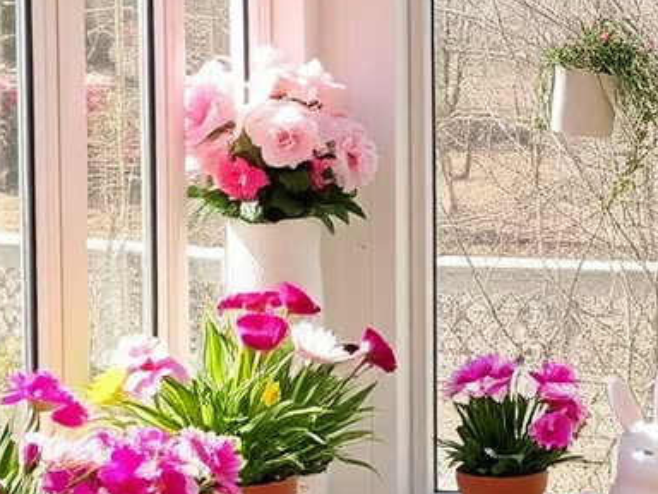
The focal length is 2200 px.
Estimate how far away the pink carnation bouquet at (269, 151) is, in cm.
343.9
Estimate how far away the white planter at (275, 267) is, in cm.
349.2
